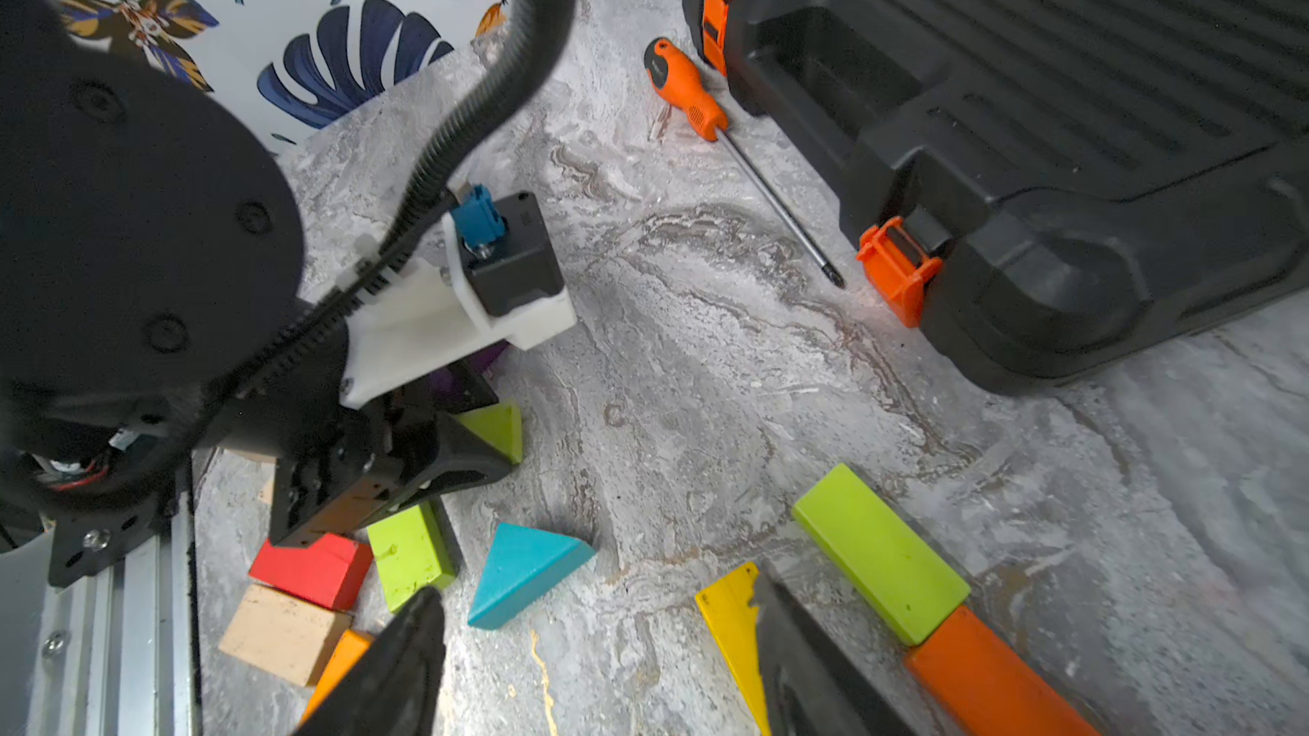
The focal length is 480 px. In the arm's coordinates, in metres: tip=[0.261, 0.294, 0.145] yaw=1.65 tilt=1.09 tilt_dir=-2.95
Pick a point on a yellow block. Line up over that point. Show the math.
Yellow block: pixel (727, 601)
Going straight down, the gripper lands at: (668, 662)
Offset right in the picture ≈ 0.028 m
Offset up in the picture ≈ 0.019 m
Picture right, in the arm's axes = (cos(yaw), sin(yaw)) = (cos(1.65), sin(1.65)) = (-0.079, 0.997)
Picture up, in the arm's axes = (-sin(yaw), cos(yaw)) = (-0.997, -0.079)
Move = offset right × picture right + offset up × picture up = 0.028 × (-0.079, 0.997) + 0.019 × (-0.997, -0.079) = (-0.021, 0.026) m
Goal = tip + move = (0.261, 0.294) + (-0.021, 0.026) = (0.240, 0.320) m
Length of the move = √((-0.021)² + 0.026²) = 0.033 m
Lined up already (within 0.02 m)? 0.033 ≥ 0.02, so no
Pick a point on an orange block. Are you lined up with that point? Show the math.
Orange block: pixel (1015, 715)
Going straight down, the gripper lands at: (668, 662)
Offset right in the picture ≈ 0.118 m
Offset up in the picture ≈ -0.015 m
Picture right, in the arm's axes = (cos(yaw), sin(yaw)) = (cos(1.65), sin(1.65)) = (-0.079, 0.997)
Picture up, in the arm's axes = (-sin(yaw), cos(yaw)) = (-0.997, -0.079)
Move = offset right × picture right + offset up × picture up = 0.118 × (-0.079, 0.997) + (-0.015) × (-0.997, -0.079) = (0.006, 0.119) m
Goal = tip + move = (0.261, 0.294) + (0.006, 0.119) = (0.267, 0.413) m
Length of the move = √(0.006² + 0.119²) = 0.119 m
Lined up (within 0.02 m)? 0.119 ≥ 0.02, so no
